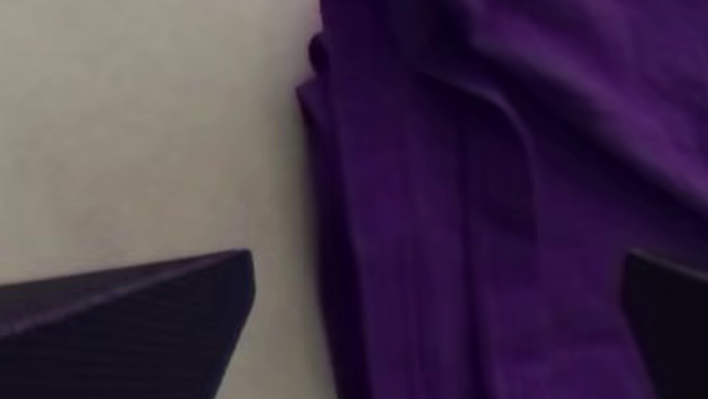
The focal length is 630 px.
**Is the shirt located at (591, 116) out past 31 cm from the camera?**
no

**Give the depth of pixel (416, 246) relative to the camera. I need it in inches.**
7.2 in

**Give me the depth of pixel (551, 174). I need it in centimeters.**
20.3 cm

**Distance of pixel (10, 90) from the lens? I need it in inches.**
6.2 in

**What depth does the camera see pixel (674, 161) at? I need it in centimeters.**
20.9 cm

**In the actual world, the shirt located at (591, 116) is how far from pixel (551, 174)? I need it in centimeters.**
2.5 cm

